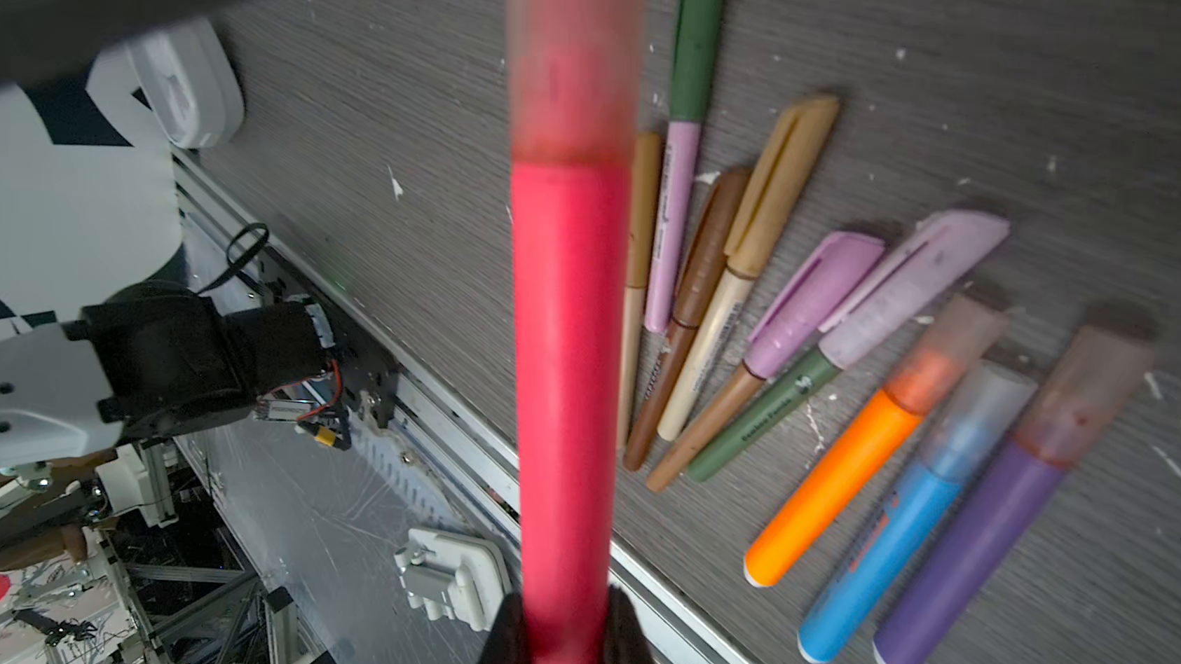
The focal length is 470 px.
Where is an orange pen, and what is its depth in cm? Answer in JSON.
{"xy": [969, 326], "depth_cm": 13.9}
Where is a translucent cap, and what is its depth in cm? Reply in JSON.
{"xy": [988, 401], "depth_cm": 14.0}
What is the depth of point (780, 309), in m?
0.17
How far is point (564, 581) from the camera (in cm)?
7.3
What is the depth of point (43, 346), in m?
0.26
